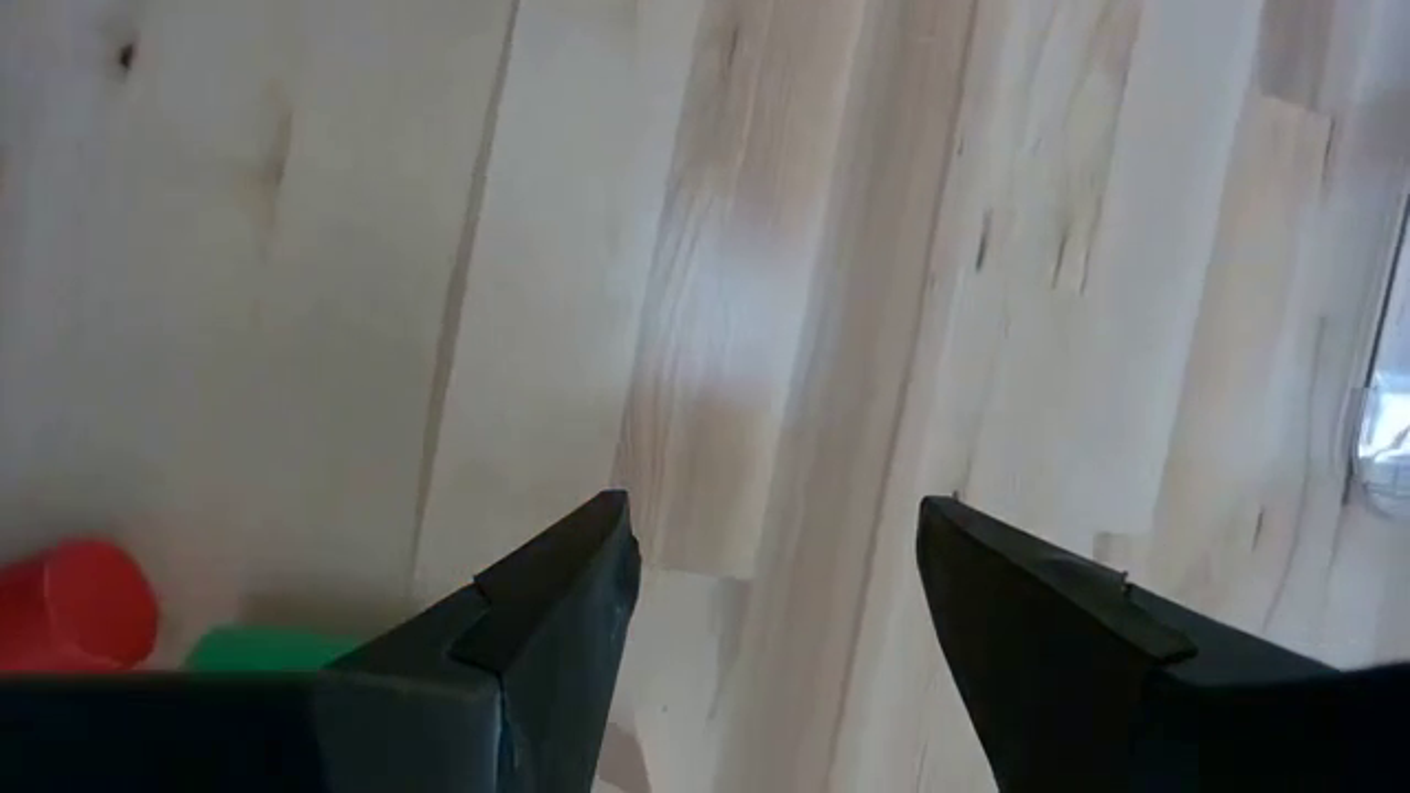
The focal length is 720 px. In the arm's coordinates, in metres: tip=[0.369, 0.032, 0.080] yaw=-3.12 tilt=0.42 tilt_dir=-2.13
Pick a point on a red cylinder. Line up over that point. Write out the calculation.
Red cylinder: at (67, 606)
Spot straight below the gripper: (681, 471)
Error right in the picture ≈ -0.128 m
Error up in the picture ≈ -0.022 m
Picture right, in the arm's axes = (cos(yaw), sin(yaw)) = (cos(-3.12), sin(-3.12)) = (-1.000, -0.022)
Picture up, in the arm's axes = (-sin(yaw), cos(yaw)) = (0.022, -1.000)
Move = error right × picture right + error up × picture up = -0.128 × (-1.000, -0.022) + (-0.022) × (0.022, -1.000) = (0.128, 0.025) m
Target = tip + move = (0.369, 0.032) + (0.128, 0.025) = (0.497, 0.057) m
Length of the move = √(0.128² + 0.025²) = 0.130 m
Lined up already (within 0.02 m)? 0.130 ≥ 0.02, so no
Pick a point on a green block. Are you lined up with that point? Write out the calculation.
Green block: at (265, 648)
Spot straight below the gripper: (681, 471)
Error right in the picture ≈ -0.095 m
Error up in the picture ≈ -0.035 m
Picture right, in the arm's axes = (cos(yaw), sin(yaw)) = (cos(-3.12), sin(-3.12)) = (-1.000, -0.022)
Picture up, in the arm's axes = (-sin(yaw), cos(yaw)) = (0.022, -1.000)
Move = error right × picture right + error up × picture up = -0.095 × (-1.000, -0.022) + (-0.035) × (0.022, -1.000) = (0.094, 0.037) m
Target = tip + move = (0.369, 0.032) + (0.094, 0.037) = (0.463, 0.069) m
Length of the move = √(0.094² + 0.037²) = 0.101 m
Lined up (within 0.02 m)? 0.101 ≥ 0.02, so no
